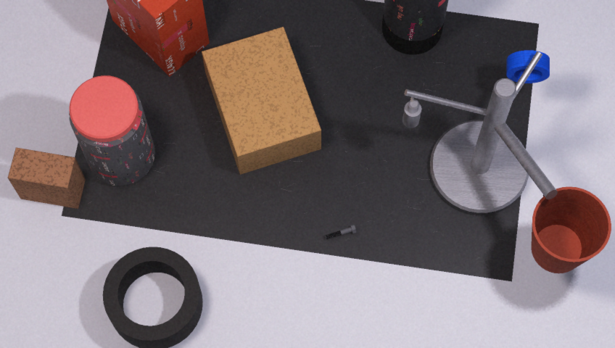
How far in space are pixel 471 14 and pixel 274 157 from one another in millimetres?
317

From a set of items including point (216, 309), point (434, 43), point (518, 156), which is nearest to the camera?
point (518, 156)

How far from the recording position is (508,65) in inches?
60.84

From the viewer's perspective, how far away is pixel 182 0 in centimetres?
155.1

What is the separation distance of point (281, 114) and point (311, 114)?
0.118ft

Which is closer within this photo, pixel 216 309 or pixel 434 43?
pixel 216 309

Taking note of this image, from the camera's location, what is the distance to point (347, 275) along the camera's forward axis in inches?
62.91

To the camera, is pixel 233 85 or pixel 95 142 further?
pixel 233 85

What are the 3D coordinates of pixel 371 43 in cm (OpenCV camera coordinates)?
(8.0, -16.4, 170.0)

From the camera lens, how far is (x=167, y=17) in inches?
61.22

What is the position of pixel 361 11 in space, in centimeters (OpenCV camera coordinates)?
(6.8, -20.5, 171.5)

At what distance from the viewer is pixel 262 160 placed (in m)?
1.621

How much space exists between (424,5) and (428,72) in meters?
0.137

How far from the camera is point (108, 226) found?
1620mm

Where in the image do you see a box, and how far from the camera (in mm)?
[262,100], 1606 mm

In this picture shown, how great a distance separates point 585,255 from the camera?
1.478m

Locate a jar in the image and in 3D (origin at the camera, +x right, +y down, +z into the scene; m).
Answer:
[112,130], at (-0.215, -0.048, 1.495)

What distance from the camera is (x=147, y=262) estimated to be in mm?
1560

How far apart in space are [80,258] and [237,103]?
26.1cm
